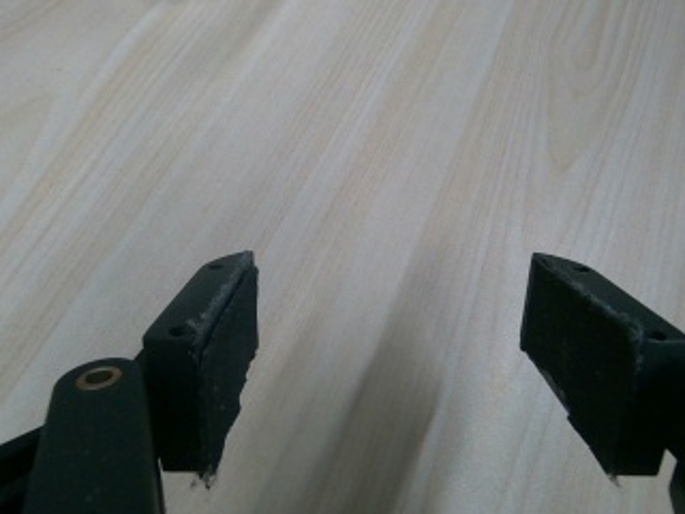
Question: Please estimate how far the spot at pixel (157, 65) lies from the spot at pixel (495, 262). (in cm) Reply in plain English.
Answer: Measured point to point, the spot at pixel (157, 65) and the spot at pixel (495, 262) are 13.5 centimeters apart.

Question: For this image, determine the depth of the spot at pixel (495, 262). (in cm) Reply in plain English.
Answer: From the viewpoint of this photo, the spot at pixel (495, 262) is 14.9 centimeters away.

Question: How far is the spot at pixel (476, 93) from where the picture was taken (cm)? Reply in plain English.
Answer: The spot at pixel (476, 93) appears at a camera distance of 17.4 centimeters.

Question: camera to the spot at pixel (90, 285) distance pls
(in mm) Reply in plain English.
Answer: The distance between the lens and the spot at pixel (90, 285) is 134 millimeters.

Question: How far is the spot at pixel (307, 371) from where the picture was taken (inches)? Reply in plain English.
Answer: The z-distance from the camera to the spot at pixel (307, 371) is 5.2 inches.

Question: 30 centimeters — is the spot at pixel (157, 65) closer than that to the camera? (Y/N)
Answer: Y

